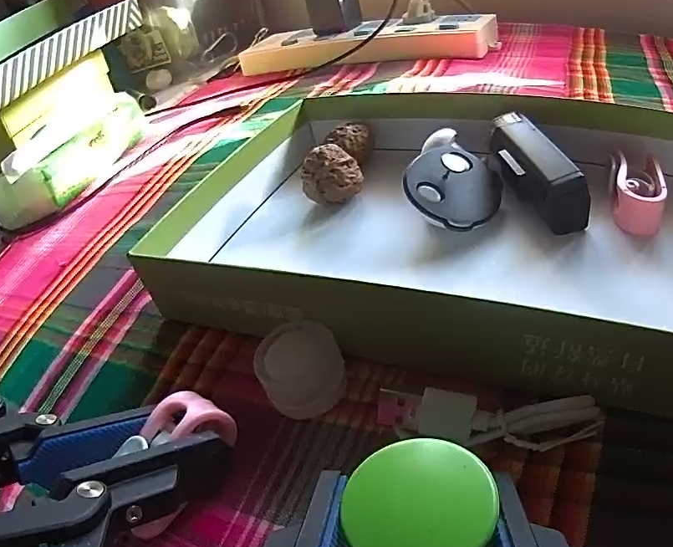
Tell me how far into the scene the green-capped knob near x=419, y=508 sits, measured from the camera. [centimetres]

9.3

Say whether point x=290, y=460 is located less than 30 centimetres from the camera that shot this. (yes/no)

yes

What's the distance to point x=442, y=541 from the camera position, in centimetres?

8.6

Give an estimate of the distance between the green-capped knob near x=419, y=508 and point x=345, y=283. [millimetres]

70

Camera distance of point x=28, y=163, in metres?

0.349

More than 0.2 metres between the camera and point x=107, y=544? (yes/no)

no

